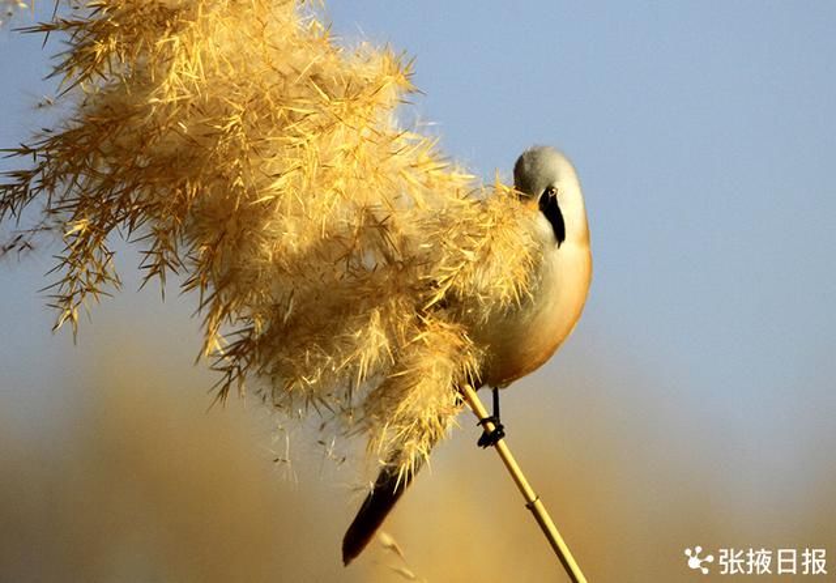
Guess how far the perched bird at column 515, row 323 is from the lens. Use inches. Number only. 20.7
